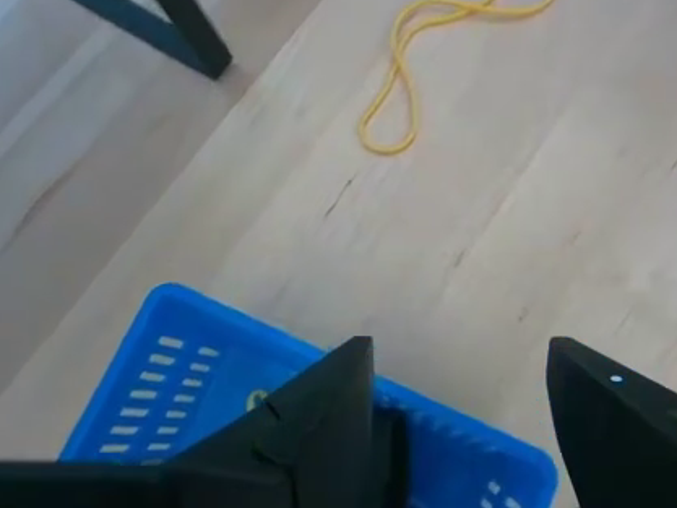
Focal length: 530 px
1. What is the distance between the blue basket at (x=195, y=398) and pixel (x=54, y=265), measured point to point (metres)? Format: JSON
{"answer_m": 0.101}
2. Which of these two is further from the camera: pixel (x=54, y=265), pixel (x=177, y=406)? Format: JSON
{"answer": "pixel (x=54, y=265)"}
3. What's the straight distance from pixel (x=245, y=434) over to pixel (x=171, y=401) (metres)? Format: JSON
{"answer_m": 0.169}
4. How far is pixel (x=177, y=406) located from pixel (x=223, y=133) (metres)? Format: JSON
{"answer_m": 0.133}
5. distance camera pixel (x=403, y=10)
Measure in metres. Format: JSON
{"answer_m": 0.277}
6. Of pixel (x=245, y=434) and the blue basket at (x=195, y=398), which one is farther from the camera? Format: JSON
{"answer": "blue basket at (x=195, y=398)"}
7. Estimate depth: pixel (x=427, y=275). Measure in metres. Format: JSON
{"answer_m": 0.239}
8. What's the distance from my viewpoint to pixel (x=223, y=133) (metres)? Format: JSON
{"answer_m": 0.275}
